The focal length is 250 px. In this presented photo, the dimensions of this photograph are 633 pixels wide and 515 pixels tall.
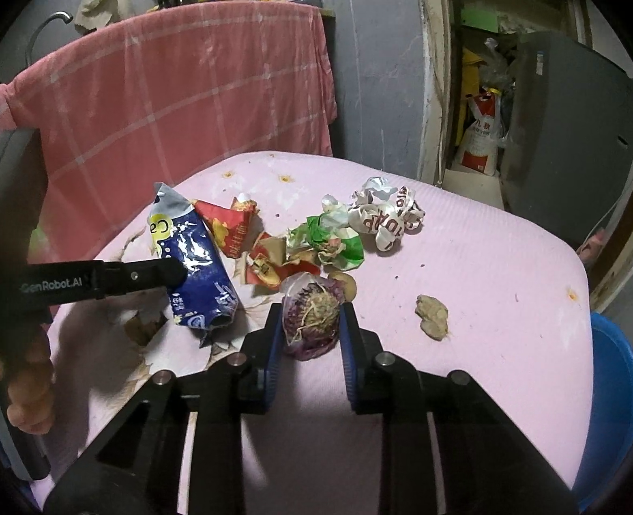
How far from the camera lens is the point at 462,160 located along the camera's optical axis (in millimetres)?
1192

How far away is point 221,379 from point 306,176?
0.689 ft

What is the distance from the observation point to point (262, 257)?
14.7 cm

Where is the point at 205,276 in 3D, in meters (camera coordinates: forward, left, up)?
(0.144, 0.069, -0.012)

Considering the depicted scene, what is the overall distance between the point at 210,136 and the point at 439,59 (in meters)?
0.483

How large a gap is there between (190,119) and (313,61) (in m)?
0.287

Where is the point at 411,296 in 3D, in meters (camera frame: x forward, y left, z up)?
(0.138, -0.056, -0.023)

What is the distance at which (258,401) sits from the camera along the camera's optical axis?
6.4 centimetres

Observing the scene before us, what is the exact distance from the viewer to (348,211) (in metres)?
0.167

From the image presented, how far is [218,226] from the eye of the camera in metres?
0.167

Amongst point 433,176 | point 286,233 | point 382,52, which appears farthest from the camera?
point 433,176

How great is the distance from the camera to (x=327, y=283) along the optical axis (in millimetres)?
117

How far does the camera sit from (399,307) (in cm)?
13.4

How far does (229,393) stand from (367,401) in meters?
0.041

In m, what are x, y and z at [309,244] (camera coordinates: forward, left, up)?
(0.161, 0.004, 0.009)

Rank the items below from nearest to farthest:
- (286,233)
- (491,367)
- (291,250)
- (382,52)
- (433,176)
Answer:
(491,367) < (291,250) < (286,233) < (382,52) < (433,176)

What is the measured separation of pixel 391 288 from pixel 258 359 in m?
0.093

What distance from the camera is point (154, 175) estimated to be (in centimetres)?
26.0

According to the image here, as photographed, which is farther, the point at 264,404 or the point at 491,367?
the point at 491,367

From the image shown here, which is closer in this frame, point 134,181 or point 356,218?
point 356,218

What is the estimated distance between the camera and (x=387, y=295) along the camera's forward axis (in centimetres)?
14.2

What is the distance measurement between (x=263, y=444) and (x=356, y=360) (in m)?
0.058

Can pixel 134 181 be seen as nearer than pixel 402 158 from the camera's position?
Yes
